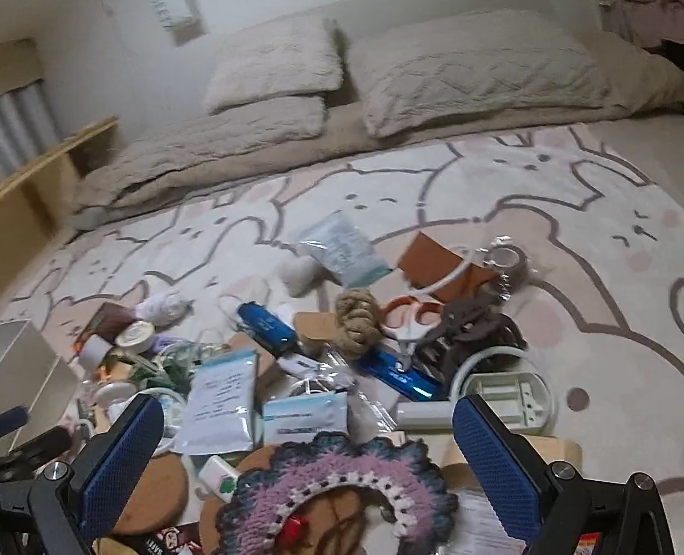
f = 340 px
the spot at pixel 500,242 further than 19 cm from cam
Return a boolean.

True

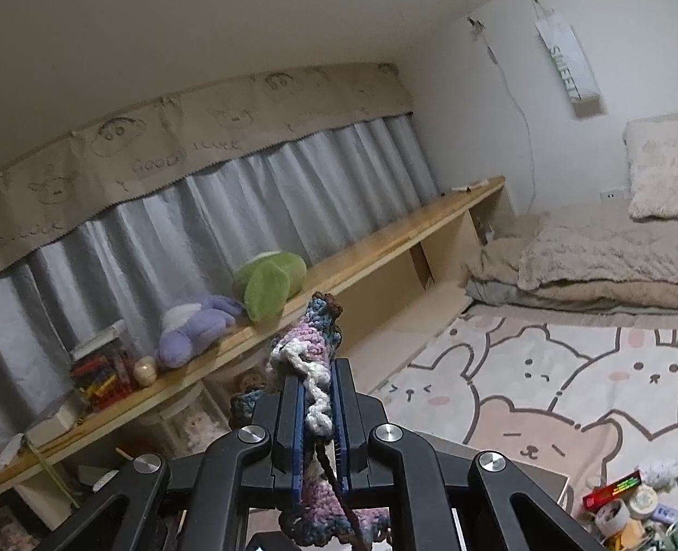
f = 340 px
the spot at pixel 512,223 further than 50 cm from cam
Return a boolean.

True

